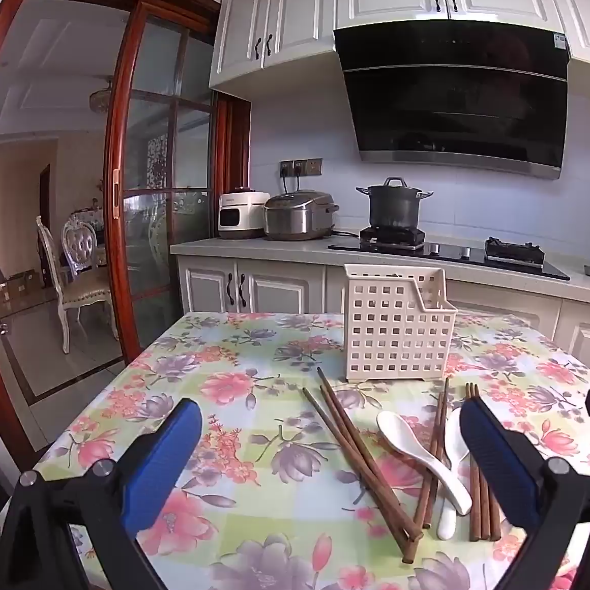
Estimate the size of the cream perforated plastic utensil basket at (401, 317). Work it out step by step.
True size ≈ 16.4 cm
Edge pixels: (401, 266), (401, 378)
Size in the image = 378 - 266 = 112 px
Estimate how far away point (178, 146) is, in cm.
135.7
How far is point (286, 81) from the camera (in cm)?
126.6
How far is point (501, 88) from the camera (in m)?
0.825
